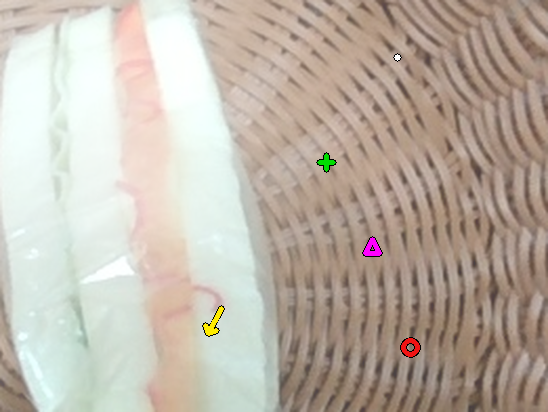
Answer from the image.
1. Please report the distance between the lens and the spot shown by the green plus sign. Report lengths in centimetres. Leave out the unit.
22.5
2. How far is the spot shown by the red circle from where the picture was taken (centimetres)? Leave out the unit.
23.5
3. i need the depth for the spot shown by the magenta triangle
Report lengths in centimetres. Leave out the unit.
23.0
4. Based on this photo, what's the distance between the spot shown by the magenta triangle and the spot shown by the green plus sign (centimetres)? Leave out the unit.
2.7
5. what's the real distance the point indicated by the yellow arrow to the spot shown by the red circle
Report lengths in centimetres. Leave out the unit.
10.6
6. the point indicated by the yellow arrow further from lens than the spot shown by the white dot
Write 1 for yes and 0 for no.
0
